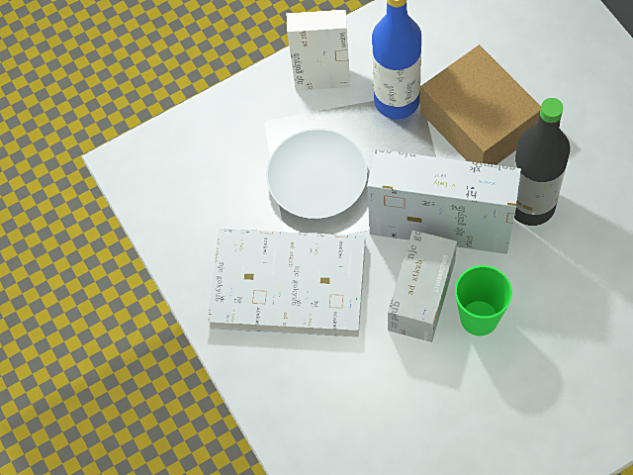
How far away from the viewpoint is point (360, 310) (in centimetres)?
197.1

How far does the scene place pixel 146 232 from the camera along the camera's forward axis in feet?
6.722

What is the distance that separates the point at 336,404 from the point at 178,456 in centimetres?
79.7

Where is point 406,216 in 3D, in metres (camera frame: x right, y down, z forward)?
(0.136, -0.032, 1.937)

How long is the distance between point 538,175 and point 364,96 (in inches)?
15.32

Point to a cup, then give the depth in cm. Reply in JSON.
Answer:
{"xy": [482, 298], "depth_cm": 195.4}

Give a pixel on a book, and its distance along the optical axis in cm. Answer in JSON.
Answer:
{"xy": [287, 282], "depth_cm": 196.6}

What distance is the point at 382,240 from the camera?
201.8cm

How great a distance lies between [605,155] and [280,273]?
1.828 feet

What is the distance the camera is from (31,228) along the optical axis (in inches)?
112.40

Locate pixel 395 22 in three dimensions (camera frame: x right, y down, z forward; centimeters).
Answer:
(11.6, -31.7, 189.3)

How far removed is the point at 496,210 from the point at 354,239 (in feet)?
0.791

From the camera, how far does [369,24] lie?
218.8cm

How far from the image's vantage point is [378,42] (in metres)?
1.938

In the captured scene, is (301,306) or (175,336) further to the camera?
(175,336)

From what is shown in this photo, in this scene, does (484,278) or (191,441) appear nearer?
(484,278)

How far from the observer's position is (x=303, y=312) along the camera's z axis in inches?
76.55

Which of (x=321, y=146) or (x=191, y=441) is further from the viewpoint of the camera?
(x=191, y=441)

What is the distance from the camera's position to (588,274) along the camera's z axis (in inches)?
77.73
